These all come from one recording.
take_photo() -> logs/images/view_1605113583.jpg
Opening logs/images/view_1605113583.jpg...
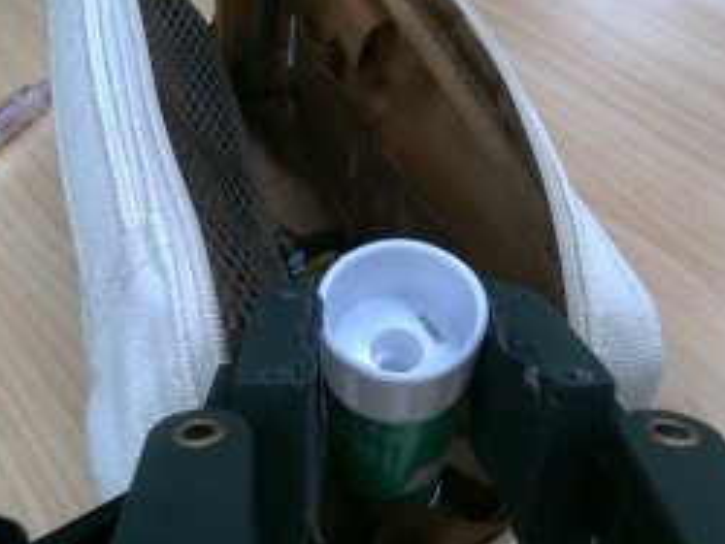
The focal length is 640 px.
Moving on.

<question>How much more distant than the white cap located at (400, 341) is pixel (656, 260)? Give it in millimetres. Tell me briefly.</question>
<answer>Roughly 143 millimeters.</answer>
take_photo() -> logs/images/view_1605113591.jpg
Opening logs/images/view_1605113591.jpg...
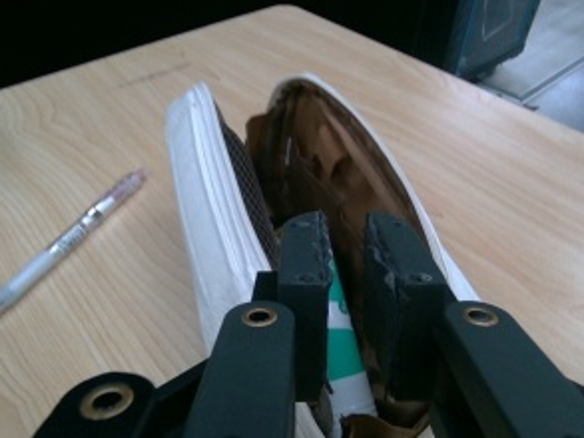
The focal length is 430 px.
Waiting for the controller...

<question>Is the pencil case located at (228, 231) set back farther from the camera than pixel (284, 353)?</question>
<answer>yes</answer>
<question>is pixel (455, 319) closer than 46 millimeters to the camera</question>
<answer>no</answer>
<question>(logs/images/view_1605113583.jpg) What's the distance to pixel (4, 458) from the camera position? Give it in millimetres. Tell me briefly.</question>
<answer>The camera is 185 millimeters from pixel (4, 458).</answer>
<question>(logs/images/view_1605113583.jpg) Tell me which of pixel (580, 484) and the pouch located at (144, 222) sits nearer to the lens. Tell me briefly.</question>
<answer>It's pixel (580, 484).</answer>
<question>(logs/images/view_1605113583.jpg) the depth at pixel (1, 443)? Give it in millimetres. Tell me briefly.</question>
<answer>188 millimeters, roughly.</answer>
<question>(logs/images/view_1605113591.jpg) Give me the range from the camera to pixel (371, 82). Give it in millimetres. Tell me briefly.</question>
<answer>Looks like 447 millimeters.</answer>
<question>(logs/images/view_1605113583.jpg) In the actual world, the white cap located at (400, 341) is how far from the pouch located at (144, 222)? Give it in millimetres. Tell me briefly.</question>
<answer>Somewhere around 44 millimeters.</answer>
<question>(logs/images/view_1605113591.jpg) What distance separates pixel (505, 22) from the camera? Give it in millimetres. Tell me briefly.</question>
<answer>About 1559 millimeters from the camera.</answer>
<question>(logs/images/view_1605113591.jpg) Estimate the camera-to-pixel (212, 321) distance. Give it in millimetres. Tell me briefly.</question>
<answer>Its depth is about 141 millimeters.</answer>
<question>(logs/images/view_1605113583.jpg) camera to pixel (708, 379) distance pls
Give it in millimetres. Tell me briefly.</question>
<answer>Somewhere near 207 millimeters.</answer>
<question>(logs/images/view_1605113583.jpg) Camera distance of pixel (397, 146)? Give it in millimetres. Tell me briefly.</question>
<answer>Somewhere near 176 millimeters.</answer>
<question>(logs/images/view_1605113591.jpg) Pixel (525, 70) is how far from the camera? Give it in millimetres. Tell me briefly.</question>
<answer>Roughly 1763 millimeters.</answer>
